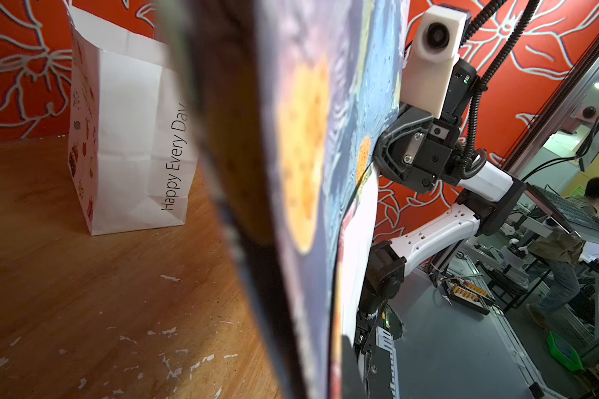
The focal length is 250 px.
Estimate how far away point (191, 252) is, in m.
0.460
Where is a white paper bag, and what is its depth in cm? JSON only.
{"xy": [131, 146], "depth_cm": 37.0}
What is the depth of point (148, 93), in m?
0.358
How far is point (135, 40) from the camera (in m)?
0.451
